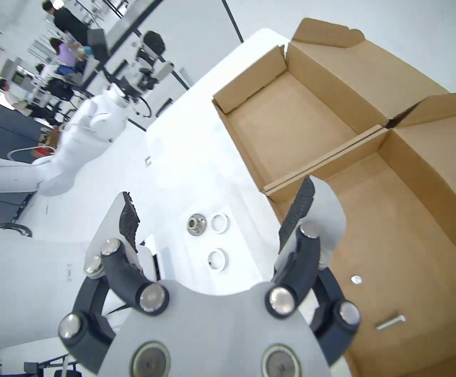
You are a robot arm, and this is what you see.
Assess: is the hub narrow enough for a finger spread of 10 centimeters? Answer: Yep
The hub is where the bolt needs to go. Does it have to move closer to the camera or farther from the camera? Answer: Farther
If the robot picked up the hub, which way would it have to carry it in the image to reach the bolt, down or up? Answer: Down
